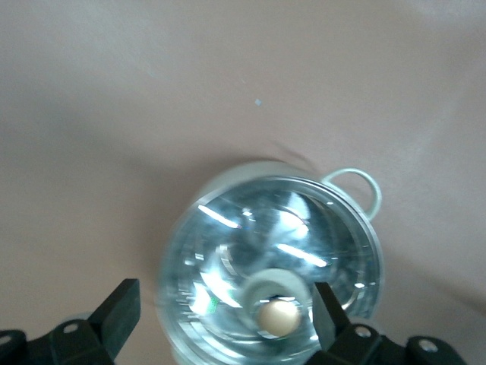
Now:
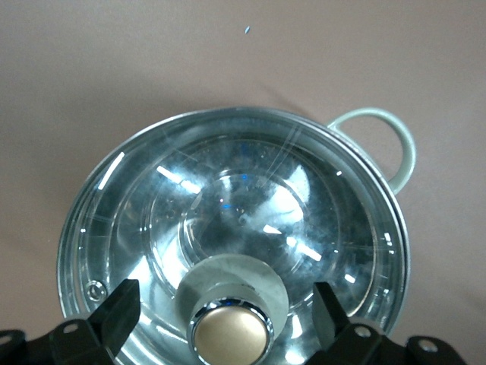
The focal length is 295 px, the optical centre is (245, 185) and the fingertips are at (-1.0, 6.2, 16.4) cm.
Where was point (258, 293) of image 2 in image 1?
[289, 292]
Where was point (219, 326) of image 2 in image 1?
[269, 313]
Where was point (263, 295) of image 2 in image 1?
[292, 293]
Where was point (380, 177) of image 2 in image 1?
[358, 212]
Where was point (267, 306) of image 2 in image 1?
[297, 298]
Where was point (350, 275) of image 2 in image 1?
[344, 275]
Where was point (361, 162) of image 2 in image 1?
[345, 204]
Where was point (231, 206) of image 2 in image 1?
[255, 232]
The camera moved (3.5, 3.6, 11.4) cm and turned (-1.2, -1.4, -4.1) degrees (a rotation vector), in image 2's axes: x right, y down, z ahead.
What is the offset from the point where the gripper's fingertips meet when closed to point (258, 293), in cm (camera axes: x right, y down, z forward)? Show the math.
In image 1: (289, 292)
Lens distortion: small
Corrected for the turn = (289, 292) rotated by (1.2, 1.4, 4.1) degrees = (289, 289)
Parallax in x = 289 - 258 = 31 px
Pixels from centre = 289 - 245 = 44 px
Depth = (focal length * move right - pixels from centre * move ahead) / parallax = (295 * 3.5 - 44 * 11.4) / 31 = (1032.5 - 501.6) / 31 = 530.9 / 31 = 17.1 cm
Right of the camera = (x - centre x) * depth / focal length = (258 - 245) * 17.1 / 295 = 0.8 cm
Down from the camera = (y - centre y) * depth / focal length = (293 - 185) * 17.1 / 295 = 6.3 cm
Offset = (right, down, depth) - fingertips = (0.8, 6.3, 17.1) - (-1.0, 6.2, 16.4) = (1.8, 0.1, 0.7) cm
Is that point where the fingertips would close? maybe
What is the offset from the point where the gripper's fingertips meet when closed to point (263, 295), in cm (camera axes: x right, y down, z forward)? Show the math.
In image 1: (292, 293)
Lens distortion: small
Corrected for the turn = (292, 293) rotated by (1.2, 1.4, 4.1) degrees = (291, 290)
Parallax in x = 291 - 263 = 28 px
Pixels from centre = 291 - 245 = 46 px
Depth = (focal length * move right - pixels from centre * move ahead) / parallax = (295 * 3.5 - 46 * 11.4) / 28 = (1032.5 - 524.4) / 28 = 508.1 / 28 = 18.1 cm
Right of the camera = (x - centre x) * depth / focal length = (263 - 245) * 18.1 / 295 = 1.1 cm
Down from the camera = (y - centre y) * depth / focal length = (295 - 185) * 18.1 / 295 = 6.7 cm
Offset = (right, down, depth) - fingertips = (1.1, 6.7, 18.1) - (-1.0, 6.2, 16.4) = (2.1, 0.5, 1.7) cm
Is that point where the fingertips would close? no
